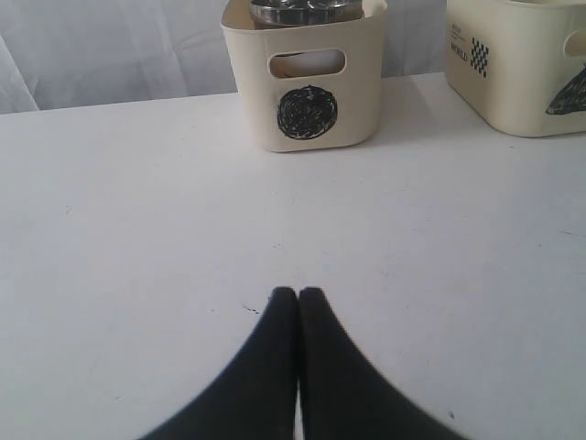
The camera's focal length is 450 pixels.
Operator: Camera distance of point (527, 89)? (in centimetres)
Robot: 46.7
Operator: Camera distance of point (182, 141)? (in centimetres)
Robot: 58.4
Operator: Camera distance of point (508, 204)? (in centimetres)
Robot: 41.3
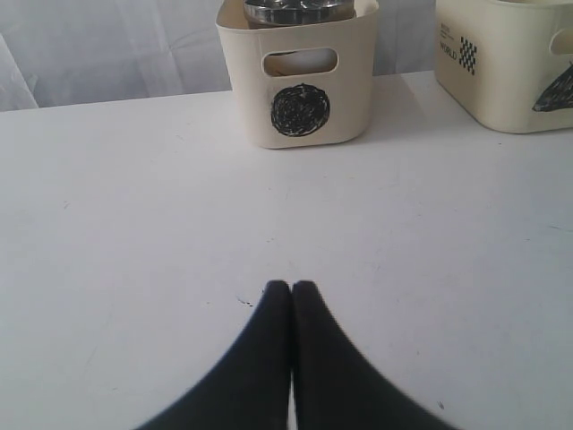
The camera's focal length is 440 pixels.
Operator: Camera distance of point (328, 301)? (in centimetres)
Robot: 32.7
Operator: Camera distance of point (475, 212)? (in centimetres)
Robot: 40.0
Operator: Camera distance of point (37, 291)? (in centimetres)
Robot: 36.7
